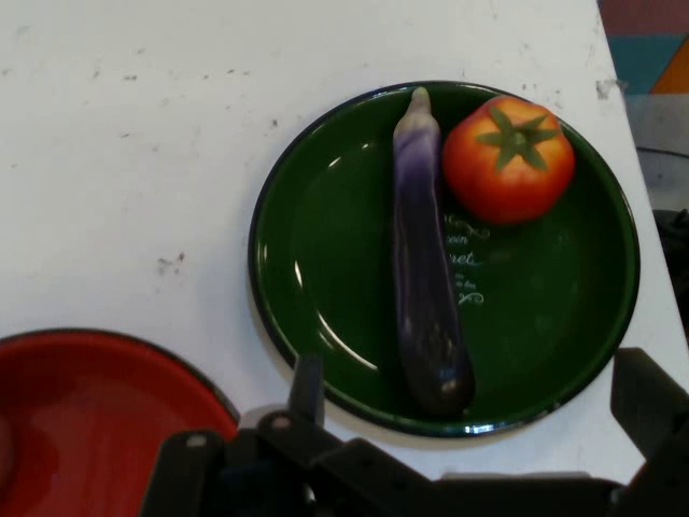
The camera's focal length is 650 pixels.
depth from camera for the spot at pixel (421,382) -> approximately 0.342m
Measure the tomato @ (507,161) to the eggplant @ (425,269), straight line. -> approximately 0.076m
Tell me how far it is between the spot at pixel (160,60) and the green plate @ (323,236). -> approximately 0.191m
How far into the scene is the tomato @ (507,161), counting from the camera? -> approximately 0.367m
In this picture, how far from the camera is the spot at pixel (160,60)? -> approximately 0.483m
